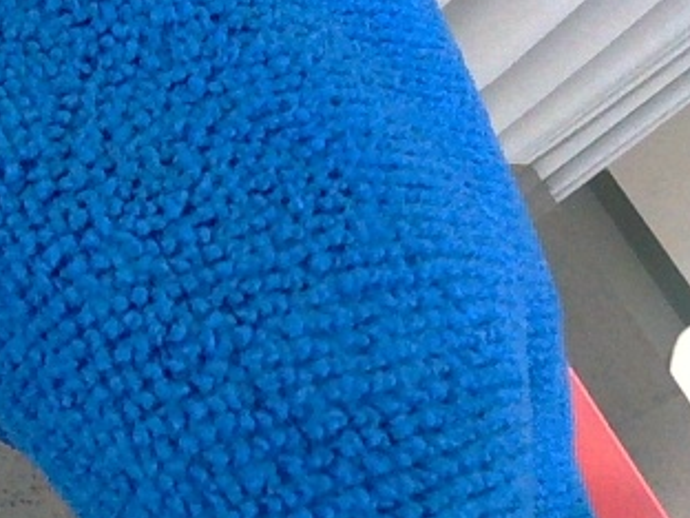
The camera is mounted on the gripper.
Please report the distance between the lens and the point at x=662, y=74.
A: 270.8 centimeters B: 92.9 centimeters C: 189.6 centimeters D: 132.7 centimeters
B
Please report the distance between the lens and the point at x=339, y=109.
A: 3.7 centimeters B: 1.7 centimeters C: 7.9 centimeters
C
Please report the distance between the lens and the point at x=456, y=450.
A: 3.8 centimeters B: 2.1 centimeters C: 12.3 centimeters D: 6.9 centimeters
D
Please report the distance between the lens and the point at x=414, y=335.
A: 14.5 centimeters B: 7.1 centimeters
B
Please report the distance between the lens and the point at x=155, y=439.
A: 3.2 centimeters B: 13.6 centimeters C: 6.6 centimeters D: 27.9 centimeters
C
